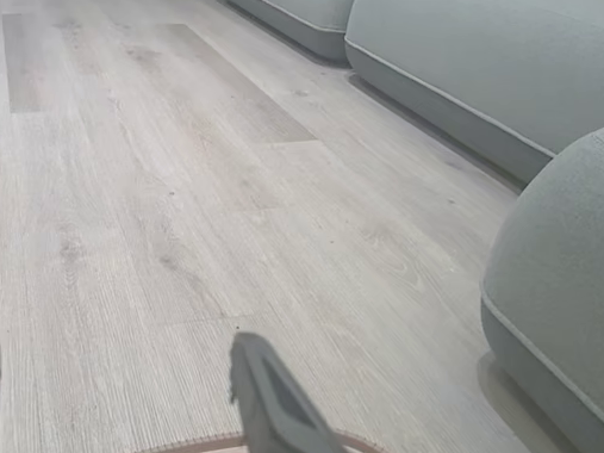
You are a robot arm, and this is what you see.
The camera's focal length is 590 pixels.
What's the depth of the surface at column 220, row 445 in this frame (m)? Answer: 0.490 m
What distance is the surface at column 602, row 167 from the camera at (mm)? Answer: 680 mm
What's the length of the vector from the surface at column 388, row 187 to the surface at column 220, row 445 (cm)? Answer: 92.8 cm
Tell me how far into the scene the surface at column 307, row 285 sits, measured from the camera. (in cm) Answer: 98.2 cm
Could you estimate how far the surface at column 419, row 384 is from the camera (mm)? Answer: 826 mm
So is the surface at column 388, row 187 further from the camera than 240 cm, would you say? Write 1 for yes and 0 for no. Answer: 0
